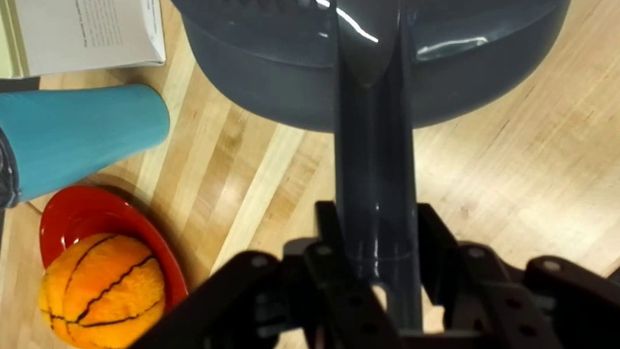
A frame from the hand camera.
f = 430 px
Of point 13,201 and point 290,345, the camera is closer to point 13,201.
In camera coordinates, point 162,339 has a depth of 87 mm.
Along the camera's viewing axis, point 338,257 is 122 mm out.
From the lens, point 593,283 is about 112 mm away.
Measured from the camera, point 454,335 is 95 mm away.
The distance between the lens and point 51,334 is 683 mm.
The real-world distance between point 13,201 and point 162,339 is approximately 301 mm.
